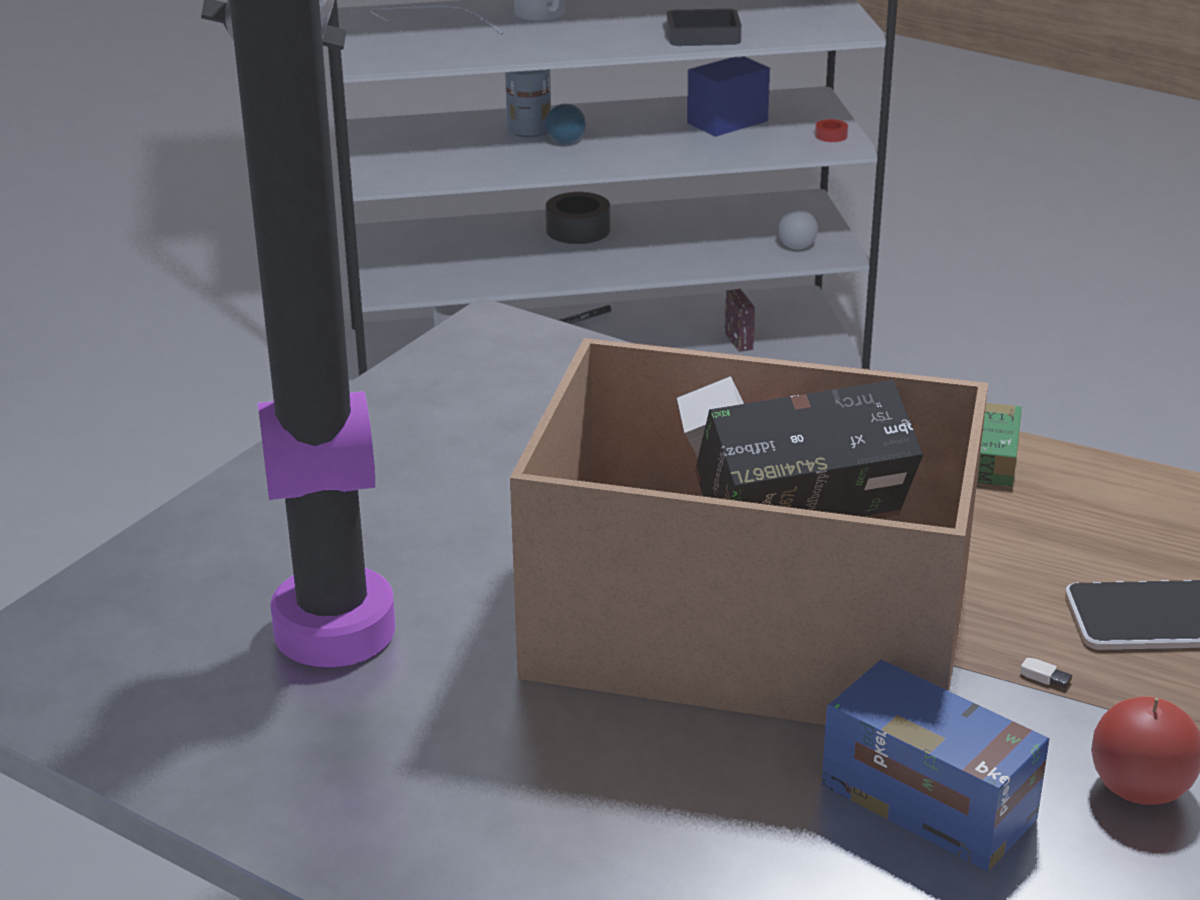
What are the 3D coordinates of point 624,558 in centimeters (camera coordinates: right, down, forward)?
(1.6, 7.3, 129.3)

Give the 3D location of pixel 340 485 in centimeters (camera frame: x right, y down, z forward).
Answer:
(-17.8, 2.4, 131.9)

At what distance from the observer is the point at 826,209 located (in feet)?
11.179

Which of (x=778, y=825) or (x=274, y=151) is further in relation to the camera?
(x=778, y=825)

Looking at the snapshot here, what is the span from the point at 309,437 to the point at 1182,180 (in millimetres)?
3101

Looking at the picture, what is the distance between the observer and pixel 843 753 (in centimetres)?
124.6

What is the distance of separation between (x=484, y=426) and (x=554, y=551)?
382 mm

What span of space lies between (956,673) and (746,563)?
0.677ft

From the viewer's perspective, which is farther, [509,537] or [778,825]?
[509,537]

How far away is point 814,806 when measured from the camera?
125.6 centimetres

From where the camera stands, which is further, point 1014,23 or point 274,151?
point 1014,23

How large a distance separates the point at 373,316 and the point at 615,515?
229.7 centimetres

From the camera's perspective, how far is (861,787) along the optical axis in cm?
124.8

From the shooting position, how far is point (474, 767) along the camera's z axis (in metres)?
1.291

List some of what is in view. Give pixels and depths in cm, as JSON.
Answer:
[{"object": "box", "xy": [934, 763], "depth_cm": 119.5}]

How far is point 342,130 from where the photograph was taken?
9.633 ft

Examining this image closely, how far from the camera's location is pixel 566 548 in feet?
4.265

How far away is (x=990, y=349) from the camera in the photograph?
133.50 inches
